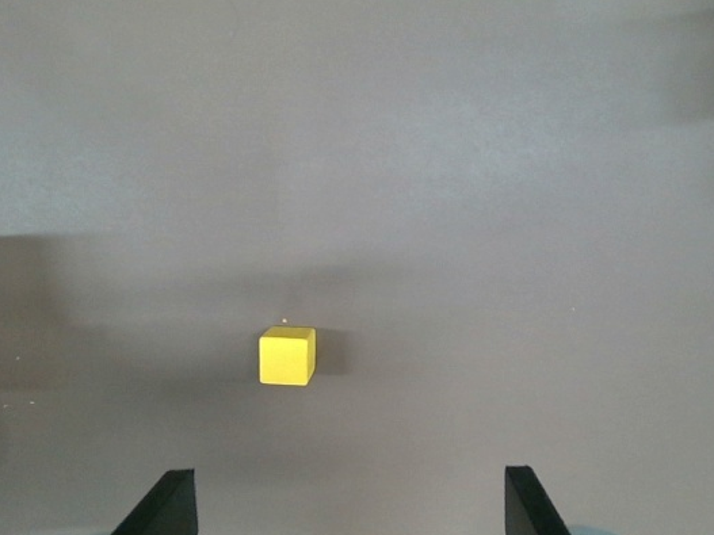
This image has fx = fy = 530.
point (23, 211) distance to camera (mm): 586
Euclidean distance point (497, 243) to point (259, 457) (mm): 359
depth at point (400, 285) (mm): 558
viewer distance to point (259, 457) (mm): 598
depth of point (491, 442) (mm): 571
point (572, 222) camera distance (mm): 532
3D distance between point (572, 222) and point (400, 285) (mm): 190
viewer distance to point (497, 243) (mm): 542
